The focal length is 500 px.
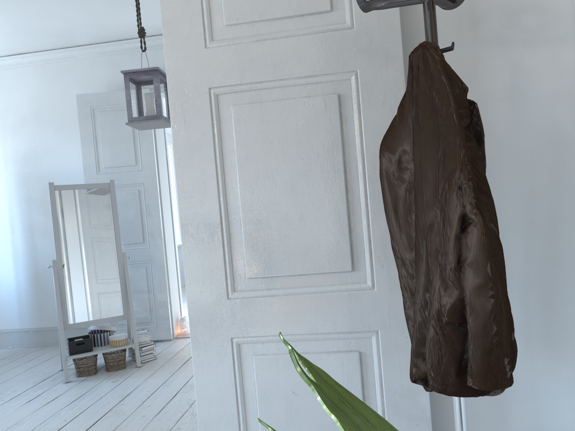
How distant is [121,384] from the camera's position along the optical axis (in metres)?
3.50

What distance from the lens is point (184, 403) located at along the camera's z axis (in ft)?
10.0

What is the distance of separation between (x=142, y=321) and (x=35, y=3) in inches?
109

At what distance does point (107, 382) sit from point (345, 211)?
2888 millimetres

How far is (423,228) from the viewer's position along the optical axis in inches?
39.1

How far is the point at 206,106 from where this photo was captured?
1.42 m

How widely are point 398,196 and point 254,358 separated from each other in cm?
66

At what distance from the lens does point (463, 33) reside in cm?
140

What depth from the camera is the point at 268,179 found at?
55.2 inches

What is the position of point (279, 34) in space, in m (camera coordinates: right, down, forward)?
(-0.02, -0.53, 1.38)

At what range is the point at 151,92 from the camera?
9.63 feet

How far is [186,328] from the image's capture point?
4.80 m

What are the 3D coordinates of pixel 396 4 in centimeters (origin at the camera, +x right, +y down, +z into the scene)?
(25, -50, 113)

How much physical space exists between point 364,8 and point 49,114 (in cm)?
444

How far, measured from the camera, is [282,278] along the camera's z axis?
1416 mm

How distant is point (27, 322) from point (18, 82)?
235 cm

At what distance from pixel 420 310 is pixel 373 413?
68cm

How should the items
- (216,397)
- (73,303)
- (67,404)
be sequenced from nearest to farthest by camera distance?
(216,397) → (67,404) → (73,303)

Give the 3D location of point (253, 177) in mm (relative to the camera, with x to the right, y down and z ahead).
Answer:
(-96, -133, 1407)

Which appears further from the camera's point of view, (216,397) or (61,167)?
(61,167)

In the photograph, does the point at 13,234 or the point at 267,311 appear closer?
the point at 267,311

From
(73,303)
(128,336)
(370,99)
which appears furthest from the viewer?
(128,336)

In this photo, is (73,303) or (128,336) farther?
(128,336)
